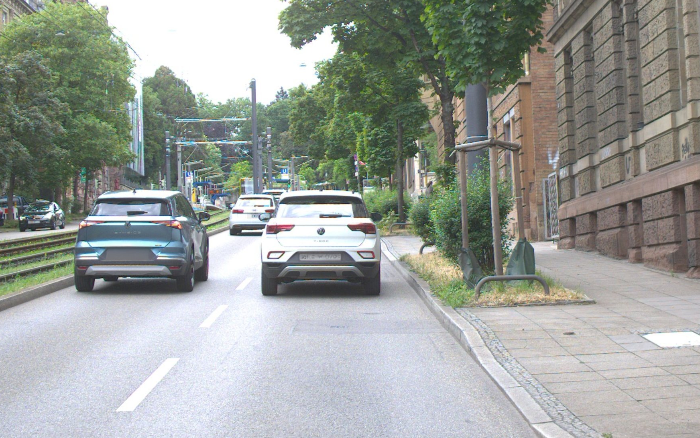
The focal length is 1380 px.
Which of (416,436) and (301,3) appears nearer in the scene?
(416,436)

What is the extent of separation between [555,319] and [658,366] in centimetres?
351

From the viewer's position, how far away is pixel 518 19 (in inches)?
730

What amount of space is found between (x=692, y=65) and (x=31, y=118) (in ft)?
176

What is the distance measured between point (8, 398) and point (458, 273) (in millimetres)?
12166

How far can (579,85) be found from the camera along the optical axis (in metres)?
29.3

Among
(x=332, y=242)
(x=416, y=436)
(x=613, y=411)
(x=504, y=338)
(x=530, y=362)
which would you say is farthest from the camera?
(x=332, y=242)

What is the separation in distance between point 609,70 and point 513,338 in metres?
13.6

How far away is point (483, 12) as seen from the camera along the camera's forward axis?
1722 cm

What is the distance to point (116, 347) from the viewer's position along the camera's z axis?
13.6 m

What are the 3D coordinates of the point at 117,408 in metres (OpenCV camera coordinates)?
(-1.66, 1.34, 9.85)

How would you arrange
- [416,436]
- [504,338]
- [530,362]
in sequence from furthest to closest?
[504,338] > [530,362] > [416,436]

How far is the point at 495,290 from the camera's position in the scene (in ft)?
56.6

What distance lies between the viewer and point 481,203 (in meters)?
18.5

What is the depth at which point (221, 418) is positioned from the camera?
9.37m

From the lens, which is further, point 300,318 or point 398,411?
point 300,318

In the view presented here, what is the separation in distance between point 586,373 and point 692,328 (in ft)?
9.39

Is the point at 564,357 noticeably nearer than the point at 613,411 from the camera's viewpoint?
No

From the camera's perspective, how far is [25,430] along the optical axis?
29.4 ft

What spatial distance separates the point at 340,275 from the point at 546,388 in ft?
29.9

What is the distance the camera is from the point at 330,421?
9.24 metres

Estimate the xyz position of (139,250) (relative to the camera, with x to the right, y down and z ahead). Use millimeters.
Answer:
(-3038, 453, 19856)

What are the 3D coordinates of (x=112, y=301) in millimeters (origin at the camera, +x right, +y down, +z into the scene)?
(-3271, 1131, 18918)
